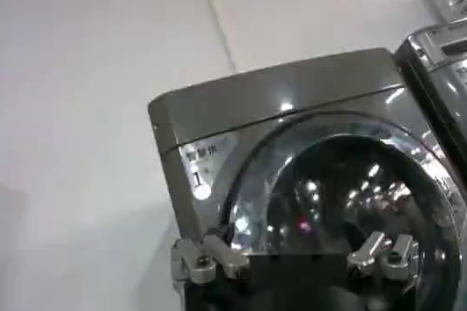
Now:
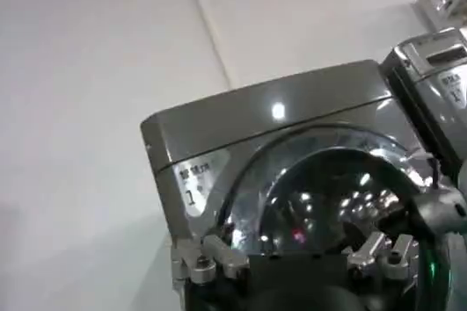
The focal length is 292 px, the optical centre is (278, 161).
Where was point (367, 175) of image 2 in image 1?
[377, 164]
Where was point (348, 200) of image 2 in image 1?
[356, 192]
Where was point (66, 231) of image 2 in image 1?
[69, 216]
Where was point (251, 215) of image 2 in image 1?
[257, 204]
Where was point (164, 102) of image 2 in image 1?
[169, 90]
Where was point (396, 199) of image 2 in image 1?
[406, 193]
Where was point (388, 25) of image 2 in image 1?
[398, 19]
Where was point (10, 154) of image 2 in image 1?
[14, 137]
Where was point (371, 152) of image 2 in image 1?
[383, 141]
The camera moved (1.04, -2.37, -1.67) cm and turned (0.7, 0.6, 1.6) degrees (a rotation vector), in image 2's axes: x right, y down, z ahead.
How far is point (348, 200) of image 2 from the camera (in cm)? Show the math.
In image 1: (356, 192)
Lens distortion: small
Without the rotation = (356, 192) rotated by (-0.7, -0.6, -1.6) degrees = (354, 193)
Parallax in y = 193 − 200 = -7 px, too small to triangulate
Depth by eye ≈ 70.1 cm
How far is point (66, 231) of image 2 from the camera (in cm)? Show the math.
In image 1: (69, 216)
Lens distortion: small
Without the rotation = (69, 216) rotated by (-0.7, -0.6, -1.6) degrees = (65, 226)
Parallax in y = 226 − 231 = -5 px, too small to triangulate
Depth by eye ≈ 119.9 cm
